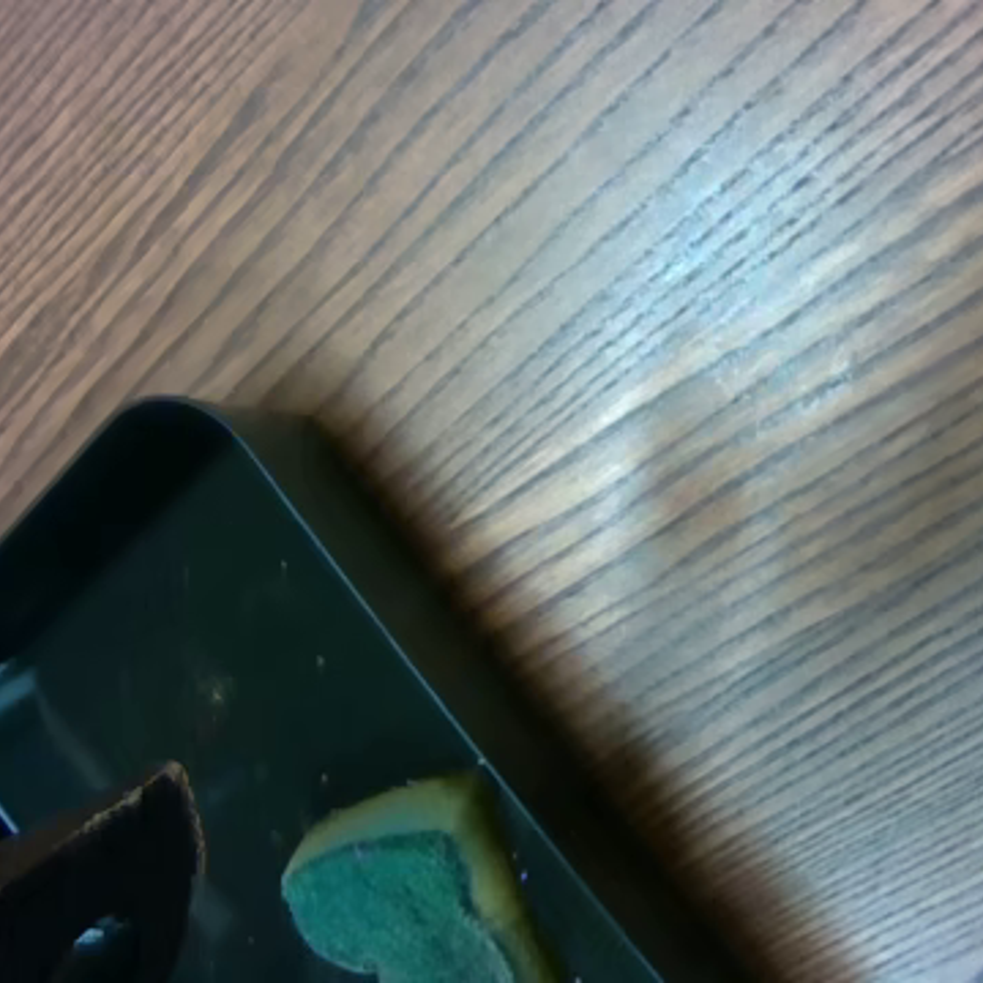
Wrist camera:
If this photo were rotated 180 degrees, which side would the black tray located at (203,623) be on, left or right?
Right.
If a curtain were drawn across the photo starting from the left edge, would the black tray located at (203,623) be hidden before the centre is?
Yes.
